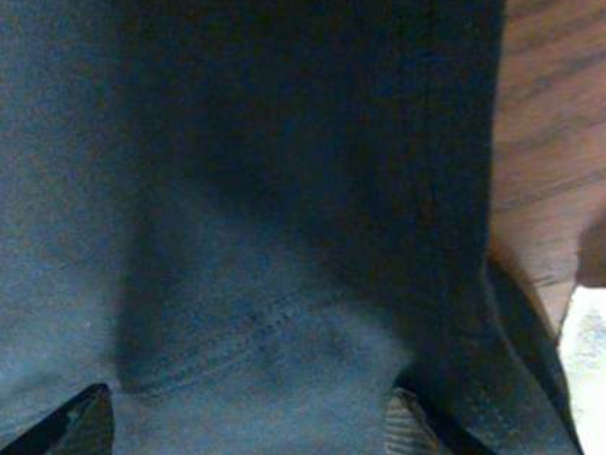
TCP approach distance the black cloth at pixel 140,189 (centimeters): 1.1
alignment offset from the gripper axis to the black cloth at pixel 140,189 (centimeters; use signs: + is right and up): -2.0, 4.5
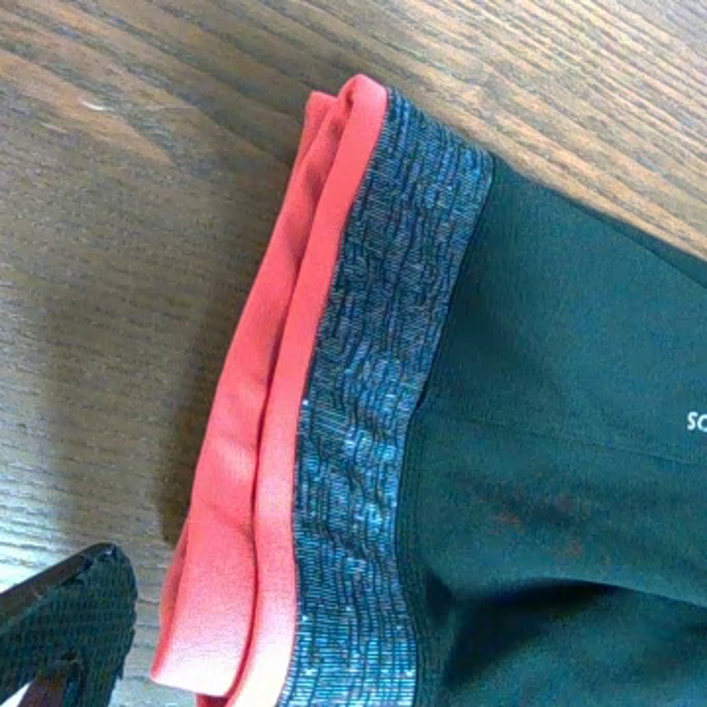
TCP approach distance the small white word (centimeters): 14.2
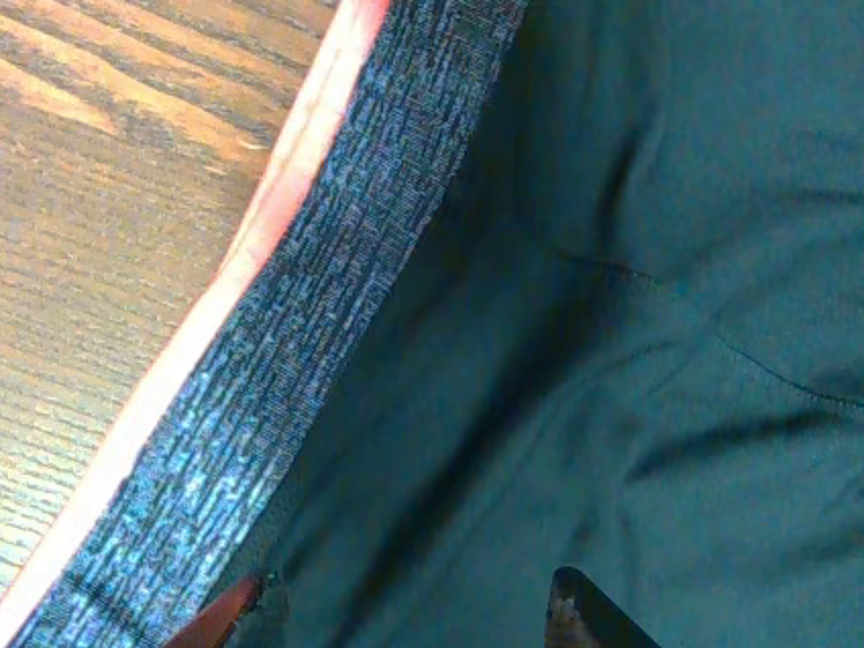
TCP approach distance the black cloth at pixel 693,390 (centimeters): 12.0
